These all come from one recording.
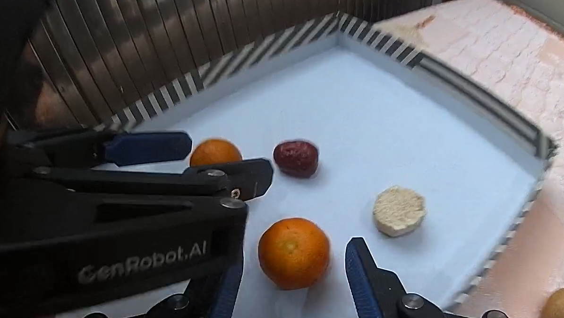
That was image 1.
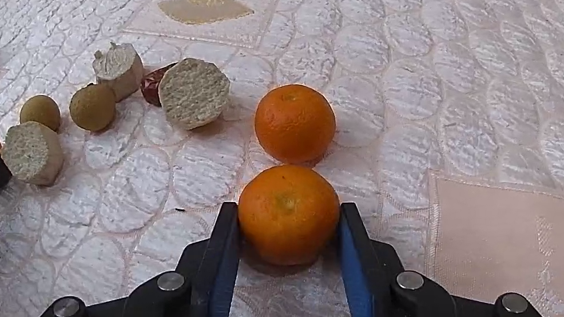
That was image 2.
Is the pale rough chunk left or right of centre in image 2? left
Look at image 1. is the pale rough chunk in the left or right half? right
